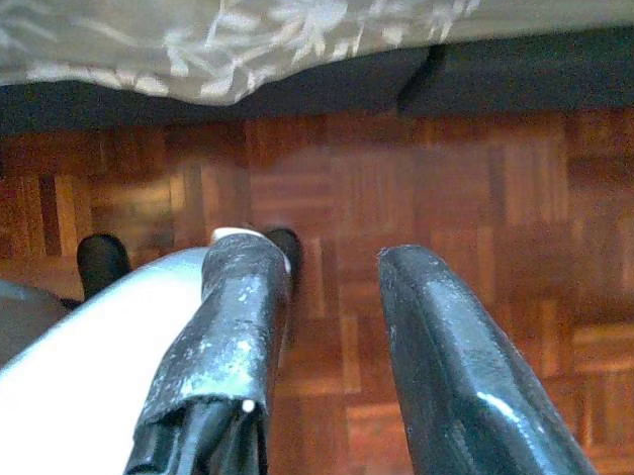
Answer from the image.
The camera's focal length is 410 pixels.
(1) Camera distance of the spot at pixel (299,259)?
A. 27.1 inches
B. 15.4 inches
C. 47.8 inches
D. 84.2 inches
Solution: A
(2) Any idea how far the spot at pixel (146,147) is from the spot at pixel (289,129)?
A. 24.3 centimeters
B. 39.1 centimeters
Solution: A
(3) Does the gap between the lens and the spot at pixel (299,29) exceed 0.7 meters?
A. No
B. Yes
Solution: A
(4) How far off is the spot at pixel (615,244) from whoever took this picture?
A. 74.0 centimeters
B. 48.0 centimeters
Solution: A
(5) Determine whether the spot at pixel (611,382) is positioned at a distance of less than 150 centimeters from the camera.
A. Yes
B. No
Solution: A
